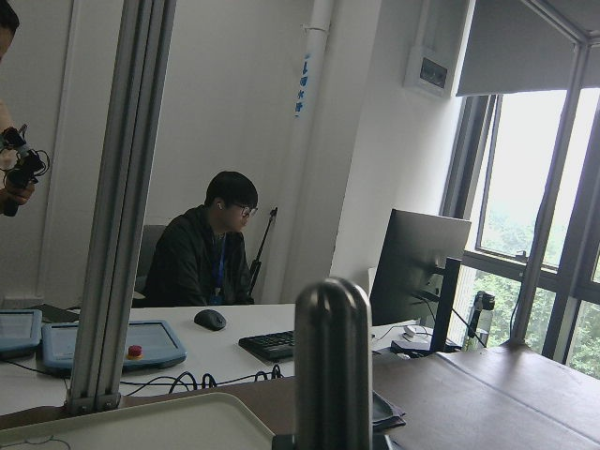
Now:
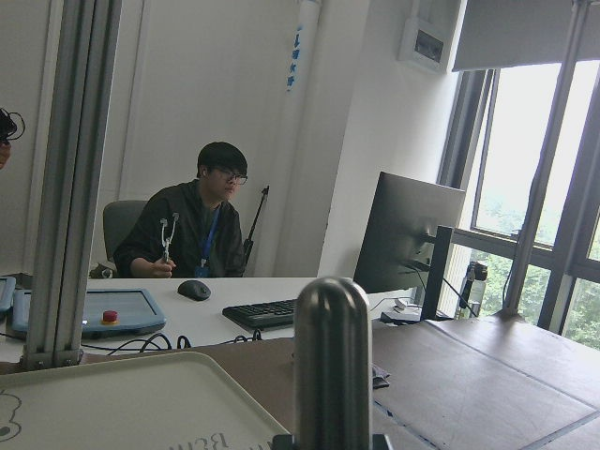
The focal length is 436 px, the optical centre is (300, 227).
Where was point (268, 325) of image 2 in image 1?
[283, 357]
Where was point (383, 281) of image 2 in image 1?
[395, 312]
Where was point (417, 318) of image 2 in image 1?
[427, 347]
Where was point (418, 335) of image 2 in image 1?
[429, 368]
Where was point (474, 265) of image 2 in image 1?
[482, 295]
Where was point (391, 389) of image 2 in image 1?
[407, 428]
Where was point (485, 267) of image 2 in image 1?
[492, 297]
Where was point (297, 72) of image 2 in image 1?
[305, 99]
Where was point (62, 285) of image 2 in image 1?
[104, 335]
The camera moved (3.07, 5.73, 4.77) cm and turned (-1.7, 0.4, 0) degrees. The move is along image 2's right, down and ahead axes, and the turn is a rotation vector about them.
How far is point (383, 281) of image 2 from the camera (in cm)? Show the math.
Same point in image 1: (395, 312)
Lens distortion: small
With the camera's turn undone = (395, 312) rotated by (1.7, -0.4, 0) degrees = (391, 299)
Shift in y = 299 − 281 = 18 px
Pixels from centre = 299 − 227 = 72 px
Depth = (focal length × move down − pixels from centre × move ahead) ÷ shift = (436 × 5.73 − 72 × 4.77) ÷ 18 = (2498.28 − 343.44) ÷ 18 = 2154.84 ÷ 18 = 119.7 cm
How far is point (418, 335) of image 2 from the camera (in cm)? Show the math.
Same point in image 1: (429, 368)
Lens distortion: small
With the camera's turn undone = (429, 368) rotated by (1.7, -0.4, 0) degrees = (425, 354)
Shift in y = 354 − 335 = 19 px
Pixels from centre = 354 − 227 = 127 px
Depth = (focal length × move down − pixels from centre × move ahead) ÷ shift = (436 × 5.73 − 127 × 4.77) ÷ 19 = (2498.28 − 605.79) ÷ 19 = 1892.49 ÷ 19 = 99.6 cm
